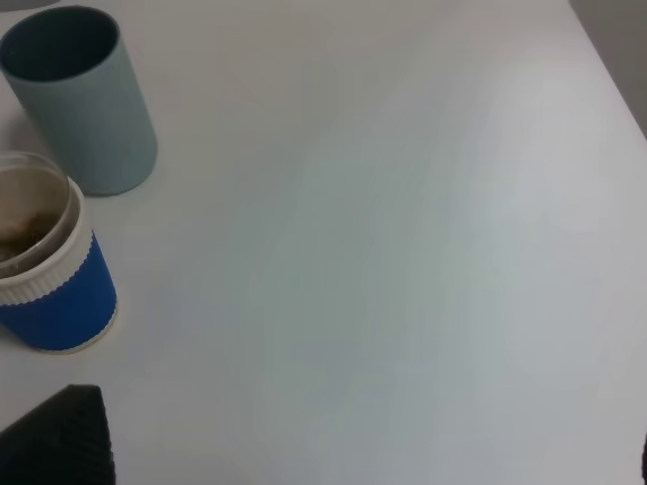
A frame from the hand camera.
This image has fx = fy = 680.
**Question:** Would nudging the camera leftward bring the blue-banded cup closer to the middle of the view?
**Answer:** Yes.

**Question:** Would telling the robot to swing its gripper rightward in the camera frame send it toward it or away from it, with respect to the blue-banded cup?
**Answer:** Away from it.

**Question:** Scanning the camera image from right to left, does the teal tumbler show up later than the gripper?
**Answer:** Yes.

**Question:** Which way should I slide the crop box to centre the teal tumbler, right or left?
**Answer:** Left.

